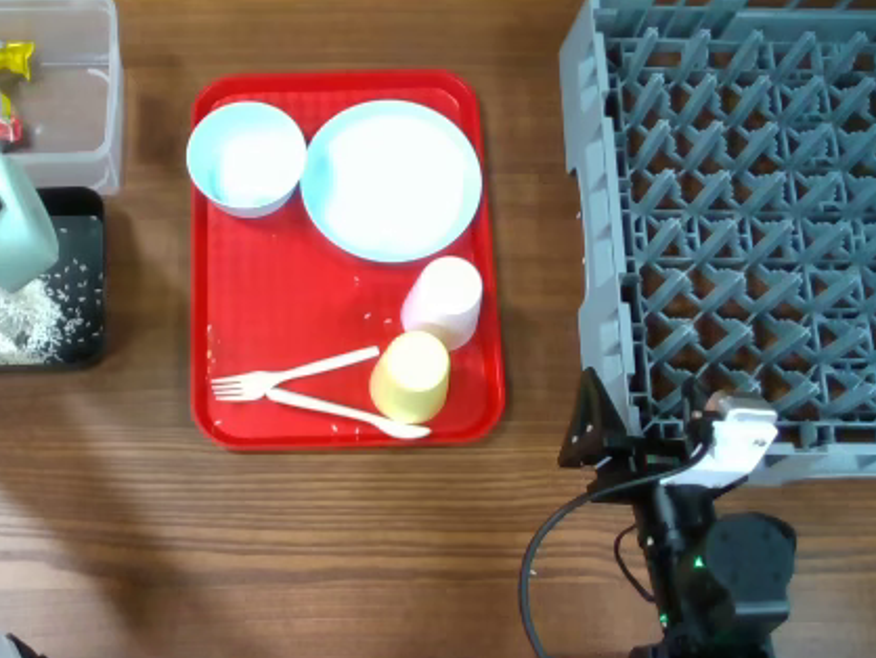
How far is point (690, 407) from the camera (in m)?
0.788
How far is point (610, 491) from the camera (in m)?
0.728
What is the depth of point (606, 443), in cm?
69.8
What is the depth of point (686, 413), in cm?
79.2
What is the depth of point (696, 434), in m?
0.787
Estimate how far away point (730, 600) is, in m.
0.597
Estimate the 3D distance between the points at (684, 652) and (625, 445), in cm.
14.9
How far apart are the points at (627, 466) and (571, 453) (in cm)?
4.9
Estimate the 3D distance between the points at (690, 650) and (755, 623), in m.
0.075
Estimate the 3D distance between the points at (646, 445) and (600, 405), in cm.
4.4
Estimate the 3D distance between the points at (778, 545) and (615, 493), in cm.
14.1
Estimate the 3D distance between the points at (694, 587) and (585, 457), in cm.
12.5
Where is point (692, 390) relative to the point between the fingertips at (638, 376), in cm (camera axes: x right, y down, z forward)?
4.7, 1.2, 0.6
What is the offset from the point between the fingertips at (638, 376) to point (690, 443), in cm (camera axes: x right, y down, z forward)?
4.5, 5.5, 0.6
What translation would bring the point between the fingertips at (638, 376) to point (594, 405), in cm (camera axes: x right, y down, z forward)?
-5.0, 2.2, -4.9
